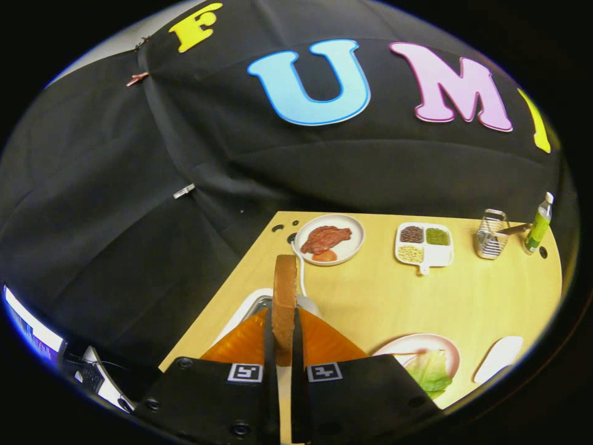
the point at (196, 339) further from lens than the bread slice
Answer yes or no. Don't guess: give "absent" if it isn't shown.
yes
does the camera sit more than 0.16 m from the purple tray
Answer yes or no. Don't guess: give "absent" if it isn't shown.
absent
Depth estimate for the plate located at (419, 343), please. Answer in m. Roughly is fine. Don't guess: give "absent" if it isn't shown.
approx. 0.26 m
